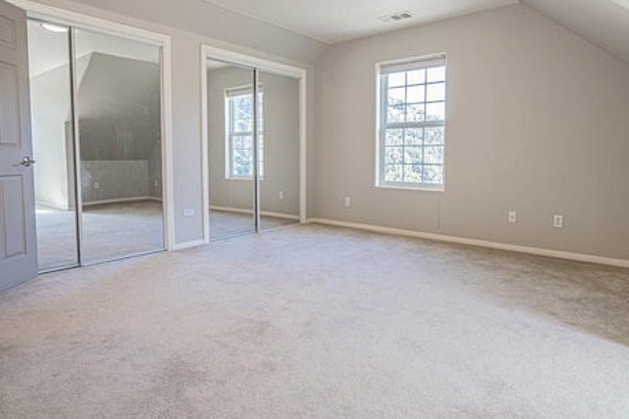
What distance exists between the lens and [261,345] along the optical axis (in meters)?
2.16

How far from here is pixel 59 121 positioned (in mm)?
4444

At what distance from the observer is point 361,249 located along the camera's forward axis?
420cm

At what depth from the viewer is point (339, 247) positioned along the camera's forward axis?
426 centimetres

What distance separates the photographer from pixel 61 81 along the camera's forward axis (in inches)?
159

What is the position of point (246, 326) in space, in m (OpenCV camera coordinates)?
(-0.39, 0.67, 2.39)

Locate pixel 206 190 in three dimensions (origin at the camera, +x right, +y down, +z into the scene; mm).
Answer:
(-1185, -227, 4453)

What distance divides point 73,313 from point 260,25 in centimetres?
339

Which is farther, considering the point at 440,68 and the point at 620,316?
the point at 440,68

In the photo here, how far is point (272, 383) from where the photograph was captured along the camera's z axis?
1.81 m

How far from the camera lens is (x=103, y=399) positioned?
1721mm

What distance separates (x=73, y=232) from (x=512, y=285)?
4763 mm

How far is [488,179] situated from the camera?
422 cm

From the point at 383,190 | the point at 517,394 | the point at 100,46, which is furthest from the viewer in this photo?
the point at 383,190

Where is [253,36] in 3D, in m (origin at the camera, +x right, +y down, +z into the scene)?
(-0.71, -2.01, 4.52)

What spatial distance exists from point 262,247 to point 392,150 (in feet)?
6.74

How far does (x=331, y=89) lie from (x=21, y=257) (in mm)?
3915

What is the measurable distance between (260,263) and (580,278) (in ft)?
8.83

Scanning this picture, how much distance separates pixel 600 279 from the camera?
10.5 ft

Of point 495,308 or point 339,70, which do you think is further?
point 339,70

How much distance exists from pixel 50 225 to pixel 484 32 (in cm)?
562

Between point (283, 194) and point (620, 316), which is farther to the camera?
point (283, 194)

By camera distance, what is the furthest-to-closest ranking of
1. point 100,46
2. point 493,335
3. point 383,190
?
point 383,190 > point 100,46 > point 493,335
